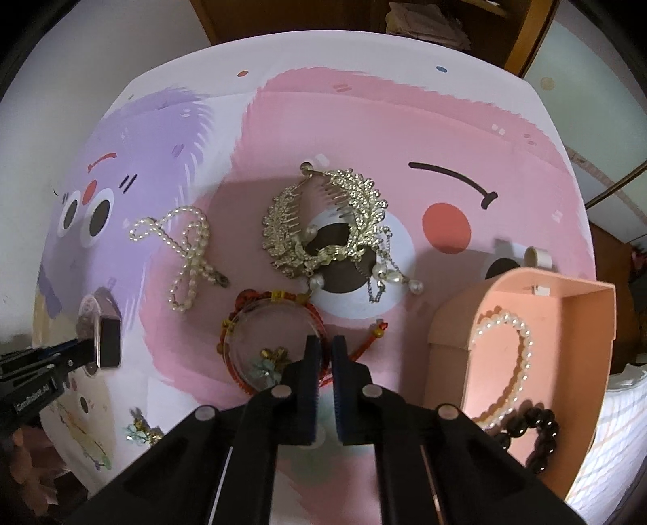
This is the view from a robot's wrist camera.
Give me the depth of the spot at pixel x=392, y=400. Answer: The spot at pixel x=392, y=400 sits about 6.9 centimeters away.
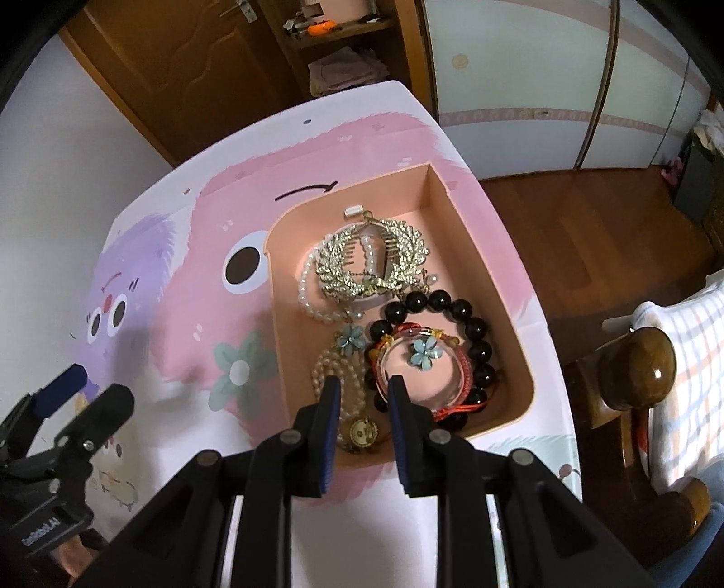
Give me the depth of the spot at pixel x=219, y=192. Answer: The spot at pixel x=219, y=192 sits about 31.0 centimeters away.
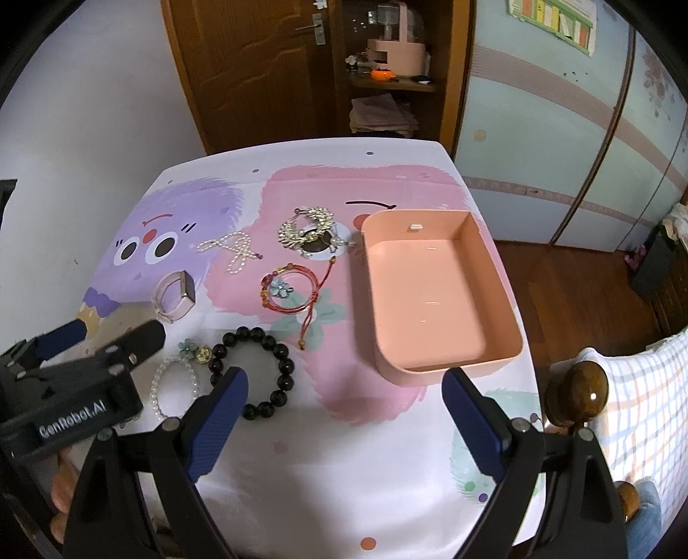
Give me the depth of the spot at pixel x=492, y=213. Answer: The spot at pixel x=492, y=213 sits about 103.2 centimeters away.
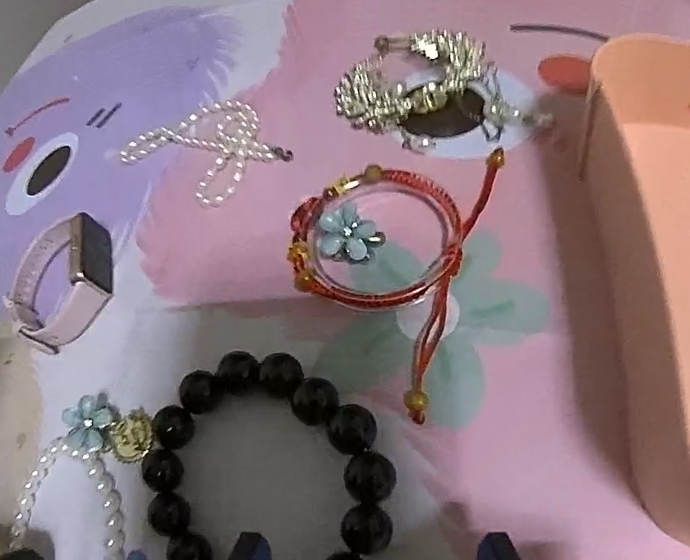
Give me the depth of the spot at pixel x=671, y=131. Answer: The spot at pixel x=671, y=131 sits about 18.2 centimeters away.
